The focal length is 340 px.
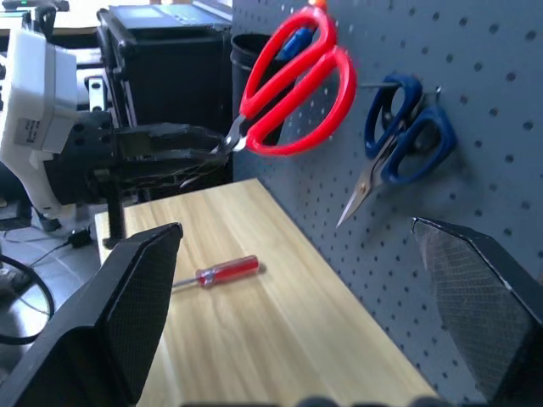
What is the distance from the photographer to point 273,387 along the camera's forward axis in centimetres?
33.1

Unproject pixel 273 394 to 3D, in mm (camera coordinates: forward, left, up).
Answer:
(325, -6, -187)

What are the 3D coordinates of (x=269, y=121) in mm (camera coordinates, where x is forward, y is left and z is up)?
(213, -1, 52)

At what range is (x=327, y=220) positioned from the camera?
44.7cm

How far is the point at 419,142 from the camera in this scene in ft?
0.884

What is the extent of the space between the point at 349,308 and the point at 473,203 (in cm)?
21.5

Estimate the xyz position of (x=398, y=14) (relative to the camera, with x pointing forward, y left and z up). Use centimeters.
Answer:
(27.0, -10.7, 15.5)

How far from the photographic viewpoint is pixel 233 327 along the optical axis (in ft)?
1.253

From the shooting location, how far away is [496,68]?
214 millimetres

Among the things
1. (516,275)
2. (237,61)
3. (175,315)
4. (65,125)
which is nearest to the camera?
(516,275)

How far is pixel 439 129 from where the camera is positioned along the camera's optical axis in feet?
0.769

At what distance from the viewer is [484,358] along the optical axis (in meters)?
0.073

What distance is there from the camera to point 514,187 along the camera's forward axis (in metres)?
0.221

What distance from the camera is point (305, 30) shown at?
32.3cm

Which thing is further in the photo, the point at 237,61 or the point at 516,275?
the point at 237,61

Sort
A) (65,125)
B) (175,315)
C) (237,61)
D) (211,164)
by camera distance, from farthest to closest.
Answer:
1. (175,315)
2. (237,61)
3. (211,164)
4. (65,125)

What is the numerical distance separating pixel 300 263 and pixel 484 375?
15.69 inches

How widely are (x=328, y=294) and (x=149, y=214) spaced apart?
0.313 meters

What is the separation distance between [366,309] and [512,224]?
220 mm

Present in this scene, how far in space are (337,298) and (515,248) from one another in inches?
8.99

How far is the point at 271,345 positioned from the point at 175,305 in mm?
124

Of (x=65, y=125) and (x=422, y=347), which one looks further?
(x=422, y=347)
